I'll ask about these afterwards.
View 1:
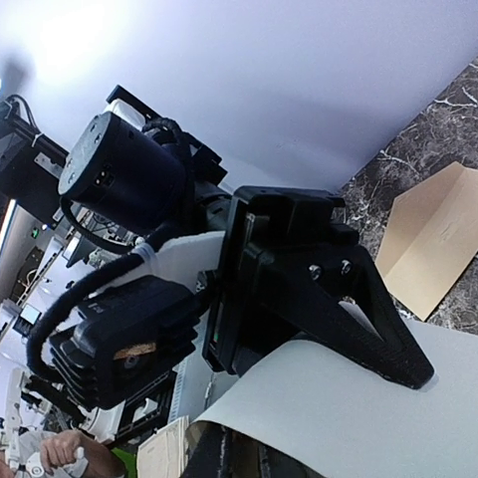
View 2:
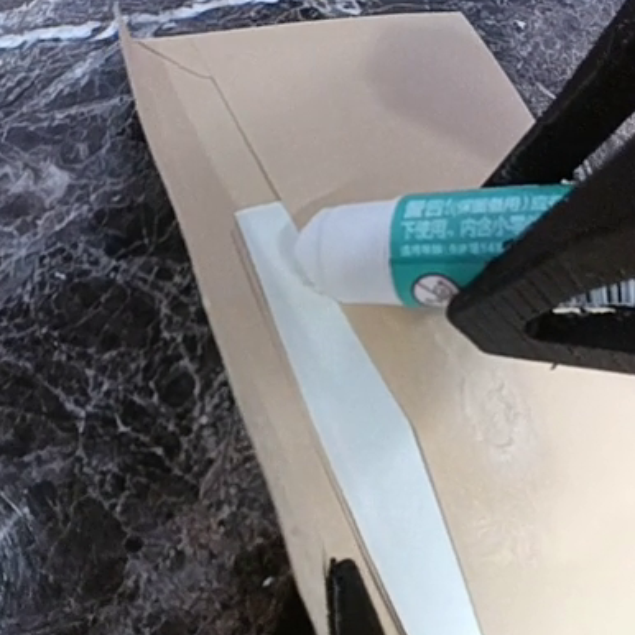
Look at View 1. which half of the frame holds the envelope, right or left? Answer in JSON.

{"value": "right"}

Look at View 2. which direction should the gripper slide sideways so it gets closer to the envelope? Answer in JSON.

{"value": "right"}

